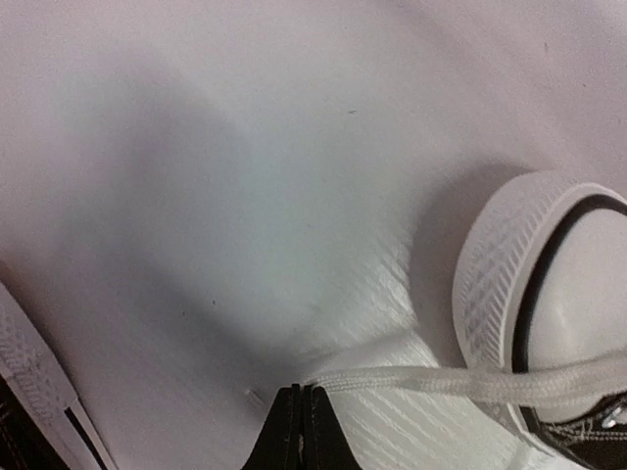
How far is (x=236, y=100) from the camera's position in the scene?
0.336 ft

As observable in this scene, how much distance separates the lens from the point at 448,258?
0.10 metres

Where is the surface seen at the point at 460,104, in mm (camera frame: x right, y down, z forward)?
(54, -43, 101)

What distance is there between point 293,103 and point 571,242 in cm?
8.9

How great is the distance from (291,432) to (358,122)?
0.09 metres

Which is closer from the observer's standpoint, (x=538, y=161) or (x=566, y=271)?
(x=566, y=271)

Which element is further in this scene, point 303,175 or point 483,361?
point 303,175

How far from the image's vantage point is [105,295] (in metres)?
0.10

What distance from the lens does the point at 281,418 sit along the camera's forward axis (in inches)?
2.87

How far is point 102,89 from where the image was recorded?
104 mm

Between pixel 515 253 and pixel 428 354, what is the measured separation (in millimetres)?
50

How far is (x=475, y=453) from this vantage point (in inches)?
3.83

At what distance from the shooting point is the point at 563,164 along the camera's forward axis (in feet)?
0.33

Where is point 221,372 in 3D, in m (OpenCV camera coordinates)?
(-0.027, 0.047, 0.100)

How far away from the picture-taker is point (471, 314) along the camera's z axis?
74 millimetres

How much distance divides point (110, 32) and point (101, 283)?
10.0 centimetres
